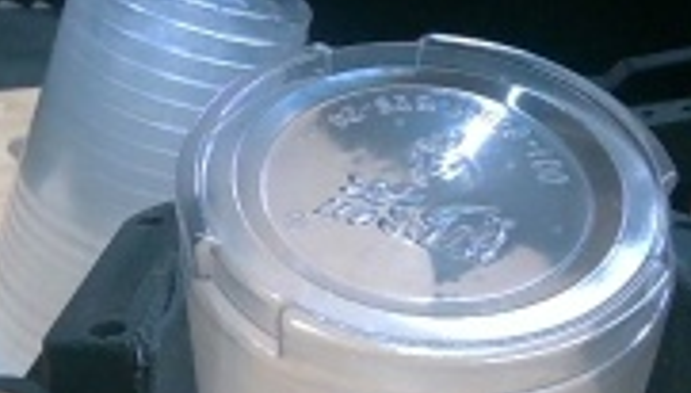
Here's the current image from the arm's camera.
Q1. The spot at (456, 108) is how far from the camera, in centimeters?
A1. 9.7cm

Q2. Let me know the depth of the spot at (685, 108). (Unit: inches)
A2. 8.5in

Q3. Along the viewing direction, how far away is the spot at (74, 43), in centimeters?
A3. 16.6cm

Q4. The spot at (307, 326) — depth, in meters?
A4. 0.073m

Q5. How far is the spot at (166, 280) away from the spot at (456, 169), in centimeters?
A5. 3.3cm

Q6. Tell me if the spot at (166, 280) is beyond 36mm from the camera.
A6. yes

